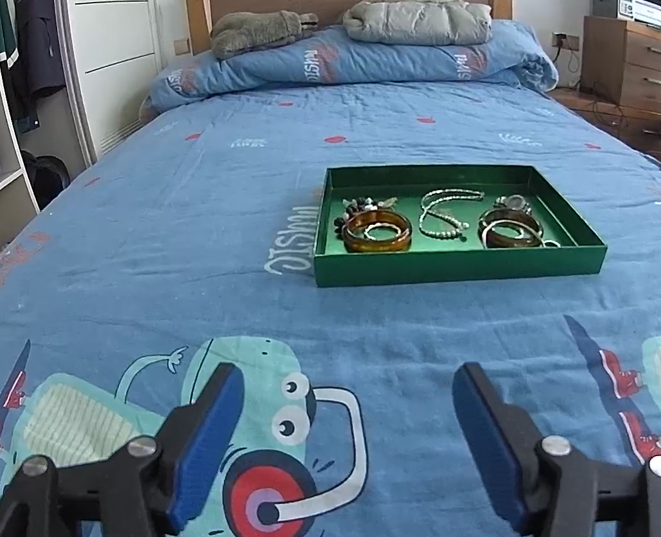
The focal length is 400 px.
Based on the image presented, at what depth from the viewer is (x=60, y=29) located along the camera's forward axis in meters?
1.004

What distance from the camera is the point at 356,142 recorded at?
71.5 centimetres

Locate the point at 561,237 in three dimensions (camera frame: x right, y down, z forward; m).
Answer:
(0.270, -0.036, 0.406)

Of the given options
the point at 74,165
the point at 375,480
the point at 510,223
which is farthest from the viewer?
the point at 74,165

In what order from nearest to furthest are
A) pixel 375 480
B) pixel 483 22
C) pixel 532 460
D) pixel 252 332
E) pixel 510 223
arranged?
pixel 532 460
pixel 375 480
pixel 252 332
pixel 510 223
pixel 483 22

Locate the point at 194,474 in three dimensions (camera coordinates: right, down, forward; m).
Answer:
(-0.031, 0.046, 0.076)

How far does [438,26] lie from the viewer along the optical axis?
1.175 m

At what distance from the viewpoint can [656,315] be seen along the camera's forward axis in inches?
11.26

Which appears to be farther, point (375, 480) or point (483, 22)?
point (483, 22)

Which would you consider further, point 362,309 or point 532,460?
point 362,309

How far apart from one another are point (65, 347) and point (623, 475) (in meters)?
0.439

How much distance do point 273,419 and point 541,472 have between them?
22.7 centimetres

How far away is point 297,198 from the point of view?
1.744 feet

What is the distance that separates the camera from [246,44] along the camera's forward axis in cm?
125.5

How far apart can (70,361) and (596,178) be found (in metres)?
0.780

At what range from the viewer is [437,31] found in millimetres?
1181

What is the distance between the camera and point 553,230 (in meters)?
0.418

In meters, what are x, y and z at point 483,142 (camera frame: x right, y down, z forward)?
(0.297, -0.246, 0.703)

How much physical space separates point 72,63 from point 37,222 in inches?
35.58

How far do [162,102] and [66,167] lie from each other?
1.670 feet

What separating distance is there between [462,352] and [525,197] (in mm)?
303

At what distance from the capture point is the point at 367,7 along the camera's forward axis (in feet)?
3.980

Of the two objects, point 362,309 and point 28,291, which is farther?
point 28,291
